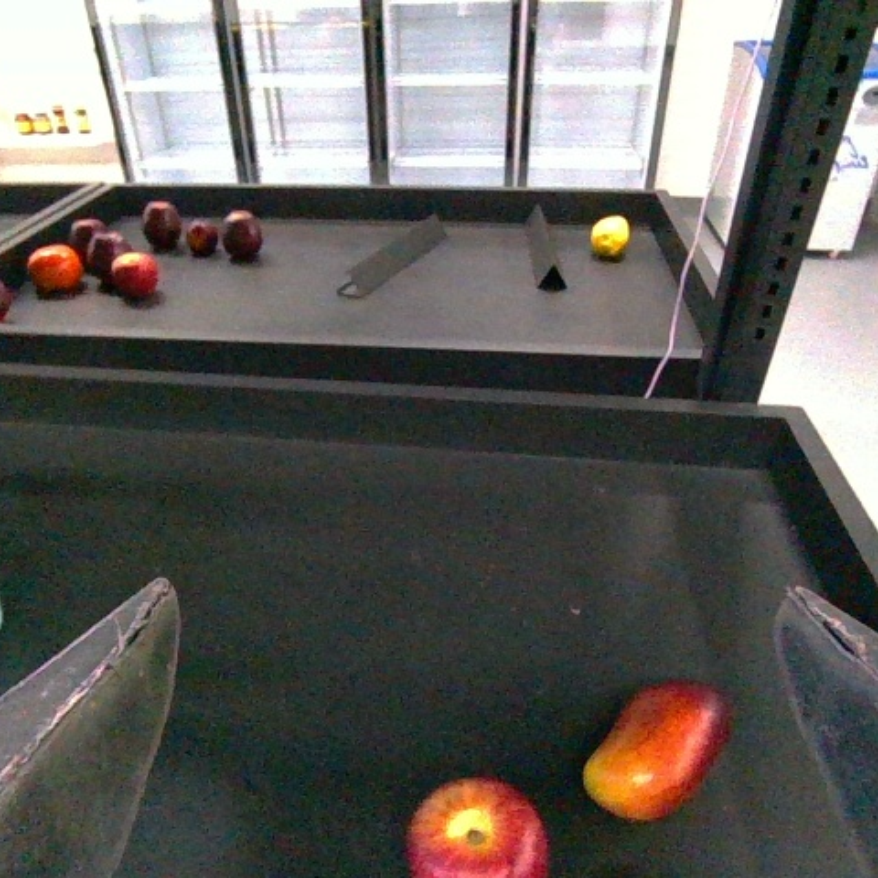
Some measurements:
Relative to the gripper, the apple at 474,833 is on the right.
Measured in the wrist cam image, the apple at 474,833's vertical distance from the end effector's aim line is 32 centimeters down.
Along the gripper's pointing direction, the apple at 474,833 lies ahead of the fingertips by 17 centimeters.
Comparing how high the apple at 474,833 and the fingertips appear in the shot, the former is lower.
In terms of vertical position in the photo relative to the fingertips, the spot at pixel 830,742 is further down.
